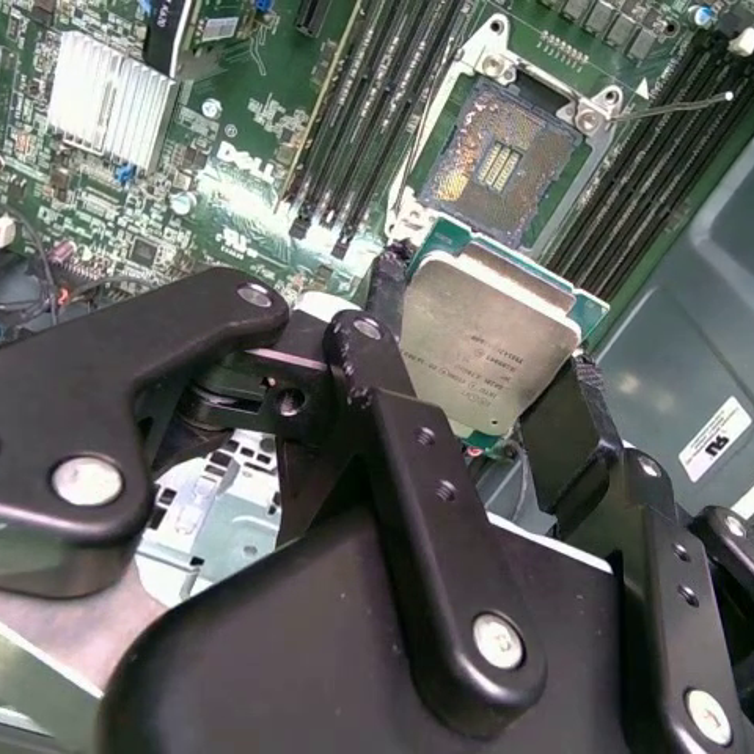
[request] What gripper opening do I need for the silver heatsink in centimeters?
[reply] 4.6 cm.
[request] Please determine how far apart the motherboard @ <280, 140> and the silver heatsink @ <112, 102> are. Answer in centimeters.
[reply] 6.9 cm.
